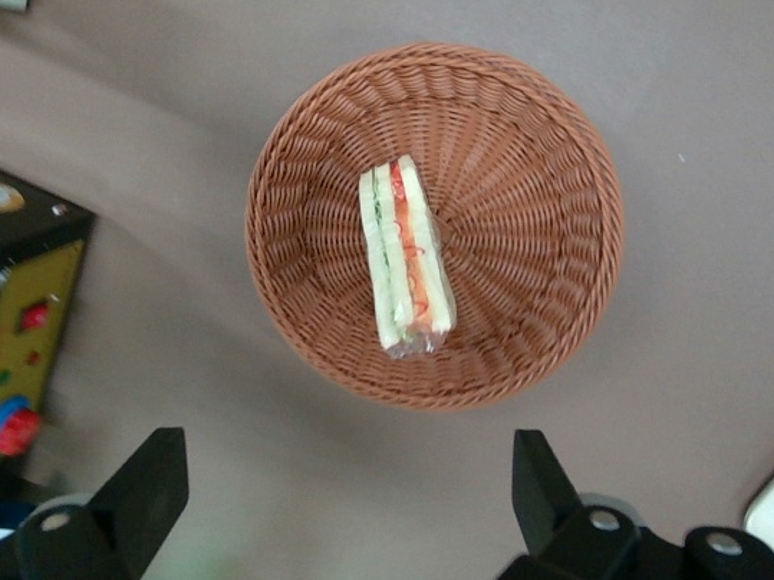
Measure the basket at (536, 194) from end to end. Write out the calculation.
Actual size ~ 29.2 cm
Edge pixels: (246, 226), (622, 226)
Apparent size = 622 - 246 = 376 px
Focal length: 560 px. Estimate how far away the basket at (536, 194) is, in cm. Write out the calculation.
Depth = focal length * actual size / apparent size = 560 * 29.2 / 376 = 43.5 cm
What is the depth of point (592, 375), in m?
0.512
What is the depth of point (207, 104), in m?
0.475
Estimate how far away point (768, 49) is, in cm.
42.3
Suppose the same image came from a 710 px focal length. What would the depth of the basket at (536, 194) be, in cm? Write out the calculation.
Depth = focal length * actual size / apparent size = 710 * 29.2 / 376 = 55.1 cm
